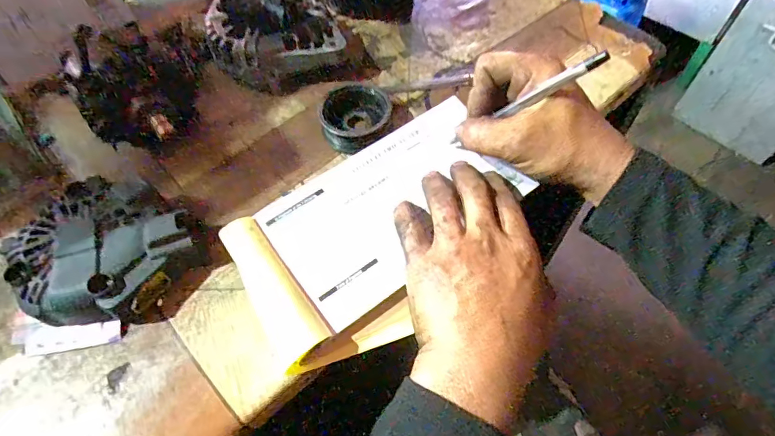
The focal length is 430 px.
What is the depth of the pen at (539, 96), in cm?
31.2
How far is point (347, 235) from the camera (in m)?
0.325
